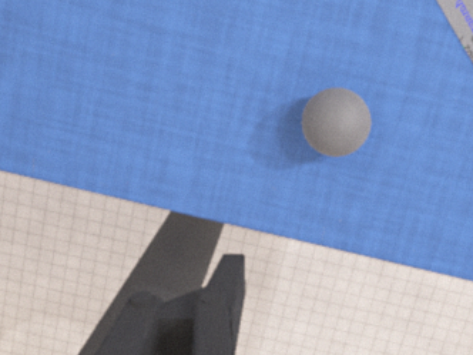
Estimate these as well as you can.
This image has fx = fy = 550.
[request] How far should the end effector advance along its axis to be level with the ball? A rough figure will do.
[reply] Around 0.16 metres.
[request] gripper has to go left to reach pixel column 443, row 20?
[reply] Nope.
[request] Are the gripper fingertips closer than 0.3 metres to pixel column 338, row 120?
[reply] Yep.
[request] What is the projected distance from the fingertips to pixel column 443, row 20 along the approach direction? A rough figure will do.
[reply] Around 0.20 metres.
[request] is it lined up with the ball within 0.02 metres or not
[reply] Yep.
